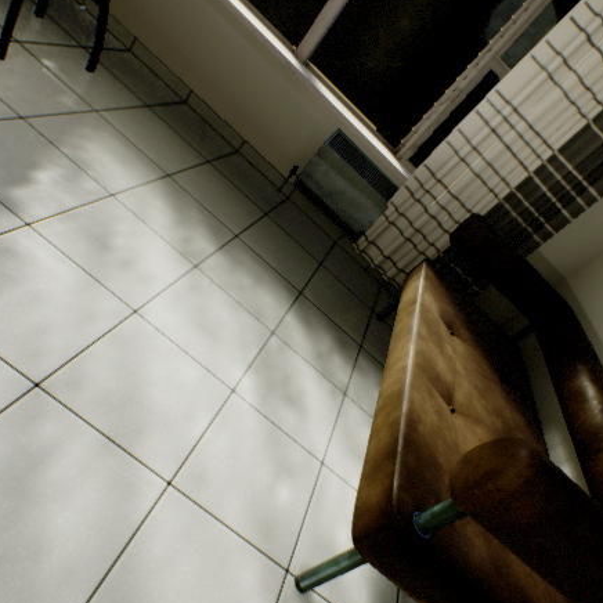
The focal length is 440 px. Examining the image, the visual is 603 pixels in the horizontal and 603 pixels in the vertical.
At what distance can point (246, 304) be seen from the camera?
7.49 feet

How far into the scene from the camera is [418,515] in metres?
1.16

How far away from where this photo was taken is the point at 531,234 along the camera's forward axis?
297 centimetres

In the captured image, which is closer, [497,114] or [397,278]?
[497,114]

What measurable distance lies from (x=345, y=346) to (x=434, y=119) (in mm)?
1709

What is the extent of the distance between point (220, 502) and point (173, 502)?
17 cm

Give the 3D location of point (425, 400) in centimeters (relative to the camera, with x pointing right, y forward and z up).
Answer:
(47, 163, -38)

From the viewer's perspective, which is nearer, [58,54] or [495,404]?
[495,404]

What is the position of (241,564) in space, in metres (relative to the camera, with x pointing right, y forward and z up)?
(-0.19, 1.36, -0.85)

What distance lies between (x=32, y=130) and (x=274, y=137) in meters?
1.65

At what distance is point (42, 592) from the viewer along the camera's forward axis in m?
1.04

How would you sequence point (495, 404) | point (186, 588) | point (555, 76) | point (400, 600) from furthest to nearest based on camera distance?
point (555, 76) → point (495, 404) → point (400, 600) → point (186, 588)

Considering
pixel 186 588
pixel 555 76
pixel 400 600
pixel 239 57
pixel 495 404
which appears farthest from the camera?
pixel 239 57

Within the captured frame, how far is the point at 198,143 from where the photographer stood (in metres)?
3.14

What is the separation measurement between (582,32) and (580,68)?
17cm

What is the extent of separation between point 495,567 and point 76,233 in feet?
6.40

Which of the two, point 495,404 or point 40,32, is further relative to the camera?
point 40,32

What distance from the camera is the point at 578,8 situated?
2471 millimetres

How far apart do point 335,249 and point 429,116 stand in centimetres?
113

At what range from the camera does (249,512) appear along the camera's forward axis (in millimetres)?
1506

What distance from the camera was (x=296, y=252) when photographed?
3.01 metres

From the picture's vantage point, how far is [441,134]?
10.3 ft

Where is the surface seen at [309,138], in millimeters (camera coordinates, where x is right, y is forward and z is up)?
(67, 3295, 1157)
